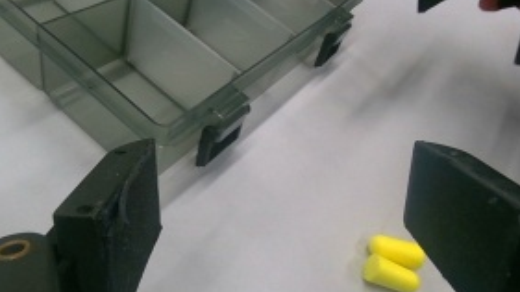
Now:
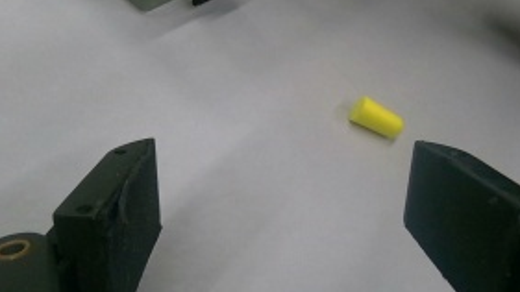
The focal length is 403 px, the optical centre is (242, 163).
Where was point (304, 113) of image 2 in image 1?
[317, 278]
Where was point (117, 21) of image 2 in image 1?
hidden
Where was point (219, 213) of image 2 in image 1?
out of view
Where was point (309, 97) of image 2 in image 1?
[321, 255]
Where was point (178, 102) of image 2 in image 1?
[186, 291]
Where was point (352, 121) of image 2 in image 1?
[366, 280]
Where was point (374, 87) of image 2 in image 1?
[386, 229]
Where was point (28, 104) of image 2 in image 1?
out of view
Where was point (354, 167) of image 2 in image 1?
out of view
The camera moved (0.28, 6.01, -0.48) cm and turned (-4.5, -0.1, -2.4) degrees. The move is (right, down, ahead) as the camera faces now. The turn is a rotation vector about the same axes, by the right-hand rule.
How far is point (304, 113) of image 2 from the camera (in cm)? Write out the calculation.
Same point in image 1: (317, 278)
Lens distortion: small
With the camera's turn undone = (317, 278) rotated by (4.5, 0.1, 2.4) degrees = (312, 247)
Parallax in y = 247 - 113 = 134 px
Pixels from centre = 247 - 163 = 84 px
Depth = (focal length * move down - pixels from centre * move ahead) / parallax = (403 * 6.01 - 84 * (-0.48)) / 134 = (2422.03 - (-40.32)) / 134 = 2462.35 / 134 = 18.4 cm
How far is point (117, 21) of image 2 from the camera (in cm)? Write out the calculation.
Same point in image 1: hidden, so can't triangulate
Depth by eye ≈ 17.2 cm
